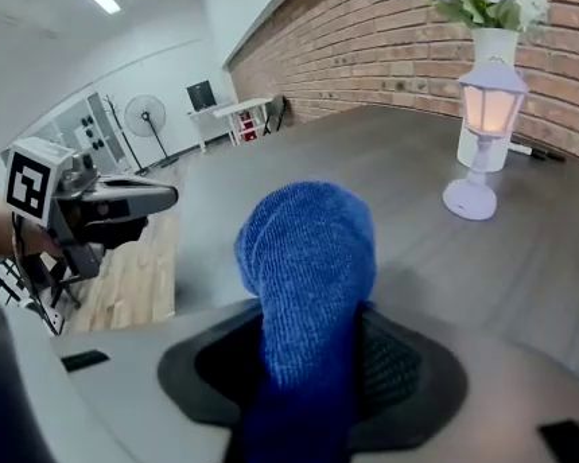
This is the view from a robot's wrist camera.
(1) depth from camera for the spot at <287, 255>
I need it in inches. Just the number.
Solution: 3.6
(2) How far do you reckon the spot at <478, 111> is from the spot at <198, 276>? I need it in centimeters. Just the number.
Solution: 37.3
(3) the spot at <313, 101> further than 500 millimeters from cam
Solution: yes
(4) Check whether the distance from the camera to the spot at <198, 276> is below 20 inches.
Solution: yes
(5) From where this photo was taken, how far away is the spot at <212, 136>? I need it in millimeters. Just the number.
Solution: 3641
